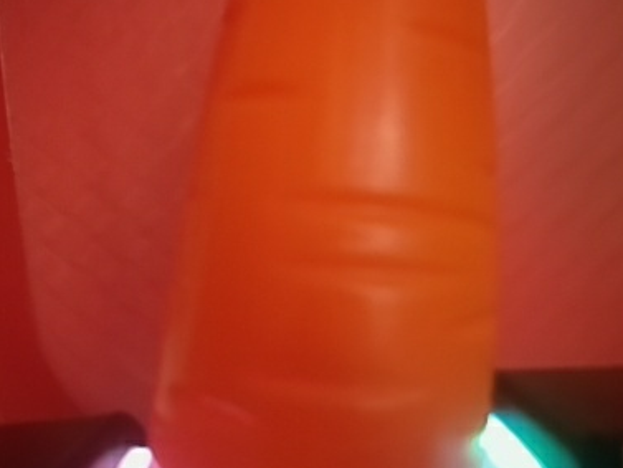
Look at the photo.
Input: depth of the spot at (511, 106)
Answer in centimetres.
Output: 12.9
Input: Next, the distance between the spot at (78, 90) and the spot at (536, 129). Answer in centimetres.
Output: 10.9
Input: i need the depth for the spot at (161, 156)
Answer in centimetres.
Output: 12.7
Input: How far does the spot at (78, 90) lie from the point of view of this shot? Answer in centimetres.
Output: 12.5
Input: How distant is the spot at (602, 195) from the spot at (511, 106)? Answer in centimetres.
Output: 3.2
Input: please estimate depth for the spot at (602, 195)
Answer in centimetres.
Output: 13.3
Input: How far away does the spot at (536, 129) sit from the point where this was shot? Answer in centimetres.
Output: 13.0
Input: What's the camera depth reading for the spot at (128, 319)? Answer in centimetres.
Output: 13.1
